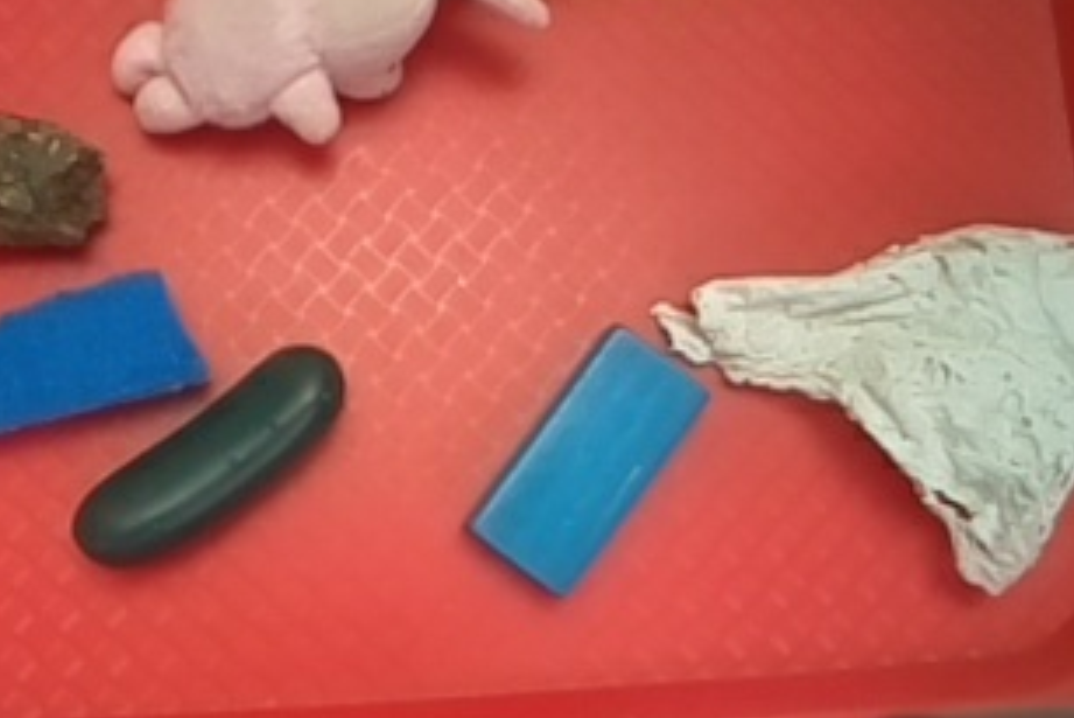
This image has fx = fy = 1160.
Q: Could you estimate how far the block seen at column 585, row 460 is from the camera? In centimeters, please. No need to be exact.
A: I'd say 27 centimeters.
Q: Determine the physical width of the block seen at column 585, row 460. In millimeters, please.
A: Maybe 29 millimeters.
